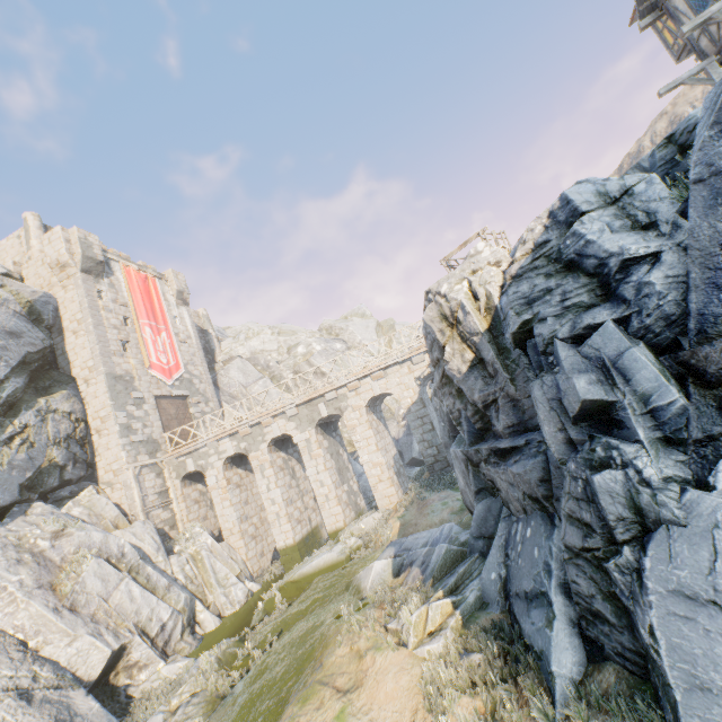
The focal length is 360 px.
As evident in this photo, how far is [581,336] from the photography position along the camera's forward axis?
590cm

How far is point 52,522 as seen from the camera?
14141mm

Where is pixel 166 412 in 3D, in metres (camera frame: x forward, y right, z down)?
(23.42, -12.63, 3.33)

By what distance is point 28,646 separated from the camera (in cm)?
1122

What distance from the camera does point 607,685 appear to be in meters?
4.86

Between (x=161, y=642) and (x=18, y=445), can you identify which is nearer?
(x=161, y=642)

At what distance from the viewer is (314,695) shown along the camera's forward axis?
23.9 ft

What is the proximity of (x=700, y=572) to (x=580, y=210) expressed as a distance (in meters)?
5.96

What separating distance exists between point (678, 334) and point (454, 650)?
263 inches

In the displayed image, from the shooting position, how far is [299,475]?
2211cm

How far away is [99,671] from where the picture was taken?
38.2ft

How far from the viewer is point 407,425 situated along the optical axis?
3200cm

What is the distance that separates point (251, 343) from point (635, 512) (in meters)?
37.0

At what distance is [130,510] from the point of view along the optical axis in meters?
18.8

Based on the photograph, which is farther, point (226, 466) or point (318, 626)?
point (226, 466)

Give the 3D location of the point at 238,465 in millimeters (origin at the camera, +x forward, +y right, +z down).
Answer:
(21906, -7428, 6332)

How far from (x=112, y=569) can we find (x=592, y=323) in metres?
17.8

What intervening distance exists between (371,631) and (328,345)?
3258 cm

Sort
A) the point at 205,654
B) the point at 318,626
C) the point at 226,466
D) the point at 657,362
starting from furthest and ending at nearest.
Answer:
the point at 226,466 > the point at 205,654 > the point at 318,626 > the point at 657,362

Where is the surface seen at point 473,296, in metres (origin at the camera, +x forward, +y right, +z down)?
(8.84, 2.75, -1.59)

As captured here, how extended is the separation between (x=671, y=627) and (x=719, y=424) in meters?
2.39

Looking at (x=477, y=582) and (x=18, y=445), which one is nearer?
(x=477, y=582)

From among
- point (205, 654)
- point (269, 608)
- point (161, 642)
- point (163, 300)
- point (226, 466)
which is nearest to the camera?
point (205, 654)
